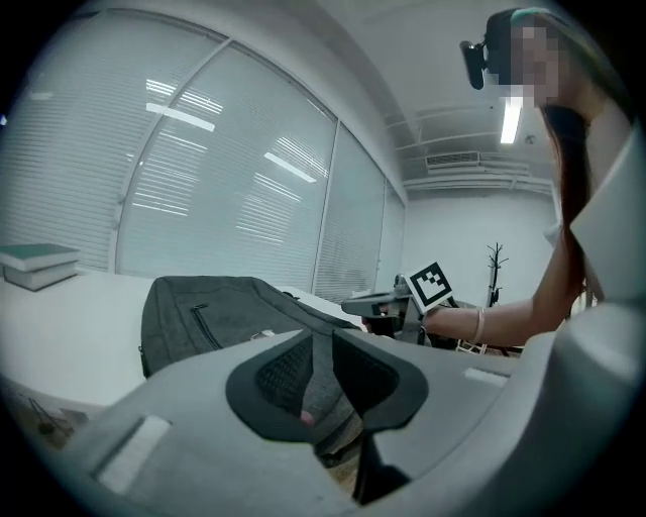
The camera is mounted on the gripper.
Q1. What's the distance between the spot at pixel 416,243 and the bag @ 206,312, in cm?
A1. 312

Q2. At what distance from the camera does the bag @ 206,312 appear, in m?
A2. 0.25

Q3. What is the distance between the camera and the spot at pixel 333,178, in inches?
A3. 45

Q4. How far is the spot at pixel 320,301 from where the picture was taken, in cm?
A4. 69

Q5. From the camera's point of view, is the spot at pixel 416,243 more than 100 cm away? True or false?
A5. true

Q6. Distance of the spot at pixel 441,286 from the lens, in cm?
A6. 19

